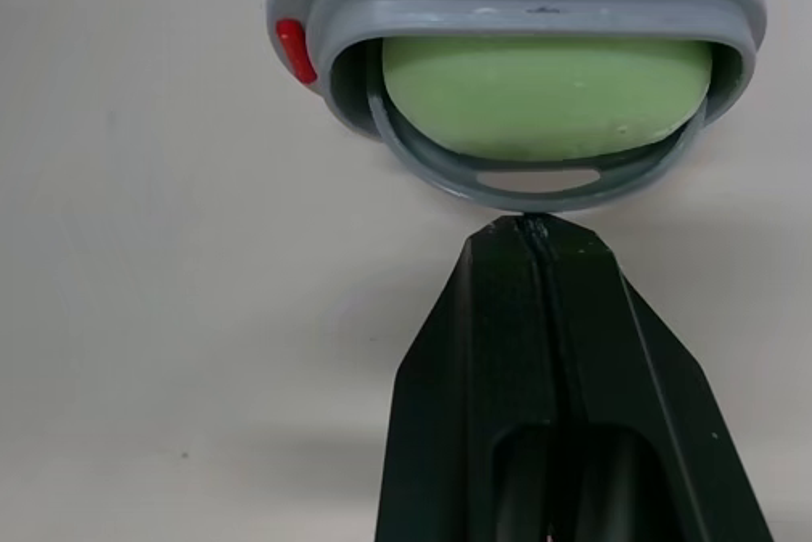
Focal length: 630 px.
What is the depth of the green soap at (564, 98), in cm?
9.3
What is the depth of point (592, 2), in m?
0.082
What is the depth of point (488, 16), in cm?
8.2
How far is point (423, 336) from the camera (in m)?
0.073
